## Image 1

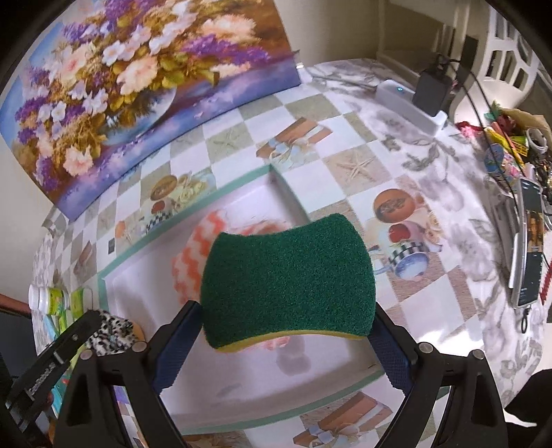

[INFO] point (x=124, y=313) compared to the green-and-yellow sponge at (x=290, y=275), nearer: The green-and-yellow sponge at (x=290, y=275).
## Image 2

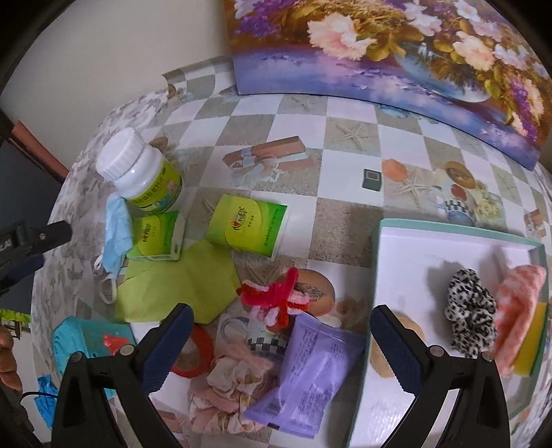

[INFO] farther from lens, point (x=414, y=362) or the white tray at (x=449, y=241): The white tray at (x=449, y=241).
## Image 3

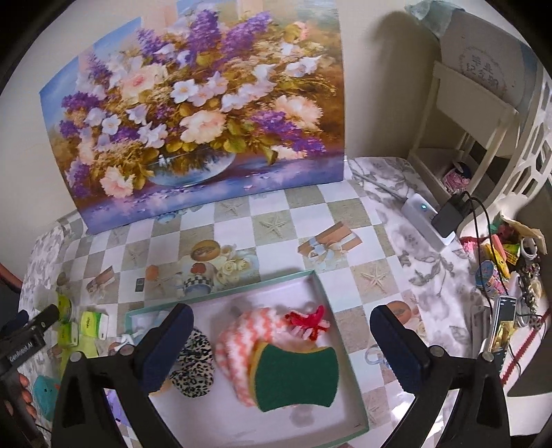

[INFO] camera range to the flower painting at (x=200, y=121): 28.2 centimetres.
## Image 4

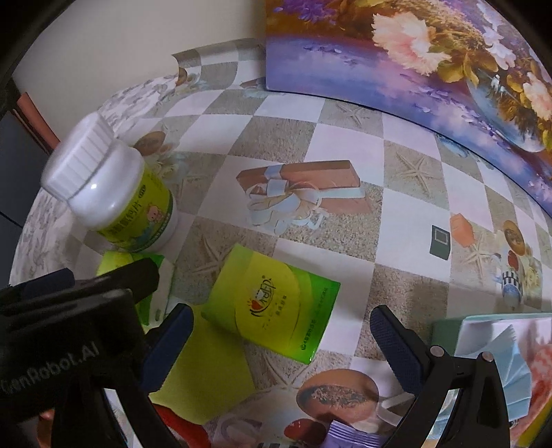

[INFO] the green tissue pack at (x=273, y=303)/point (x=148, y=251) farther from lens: Point (x=148, y=251).
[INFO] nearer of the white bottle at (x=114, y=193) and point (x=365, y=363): The white bottle at (x=114, y=193).
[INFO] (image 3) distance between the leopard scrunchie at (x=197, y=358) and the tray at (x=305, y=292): 16.9 centimetres.
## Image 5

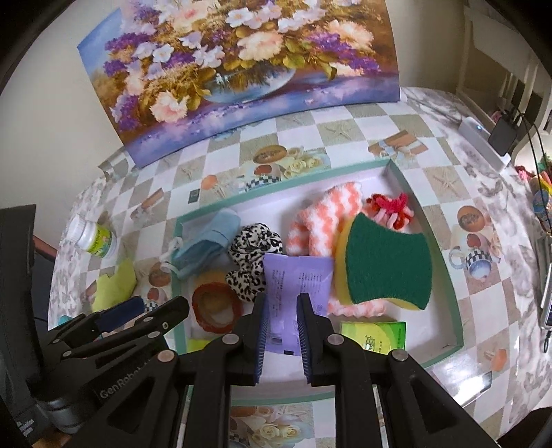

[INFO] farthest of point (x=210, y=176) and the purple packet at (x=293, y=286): Point (x=210, y=176).
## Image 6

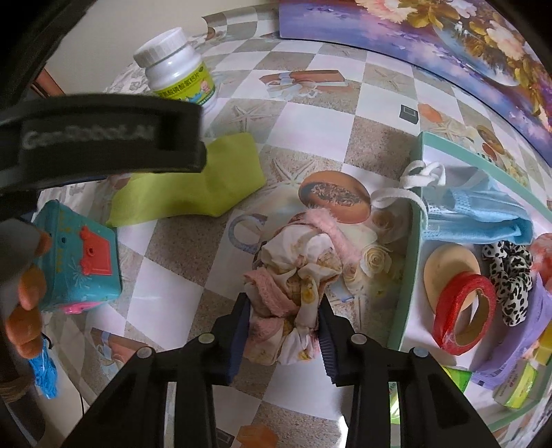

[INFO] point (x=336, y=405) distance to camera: 11.0 centimetres.
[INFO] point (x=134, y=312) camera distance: 14.5 centimetres.
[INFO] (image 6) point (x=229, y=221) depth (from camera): 15.1 centimetres.
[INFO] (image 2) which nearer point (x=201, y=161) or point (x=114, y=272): Point (x=114, y=272).
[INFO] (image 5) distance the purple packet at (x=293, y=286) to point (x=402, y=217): 13.6 centimetres.
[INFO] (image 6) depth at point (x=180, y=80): 13.3 centimetres.
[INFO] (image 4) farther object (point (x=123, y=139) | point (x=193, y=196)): Point (x=123, y=139).
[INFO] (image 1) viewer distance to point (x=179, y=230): 23.8 centimetres.
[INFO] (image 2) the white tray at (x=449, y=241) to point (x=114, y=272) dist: 36.1 centimetres.
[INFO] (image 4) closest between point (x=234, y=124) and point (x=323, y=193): Point (x=323, y=193).
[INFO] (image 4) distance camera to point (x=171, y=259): 14.1 centimetres.
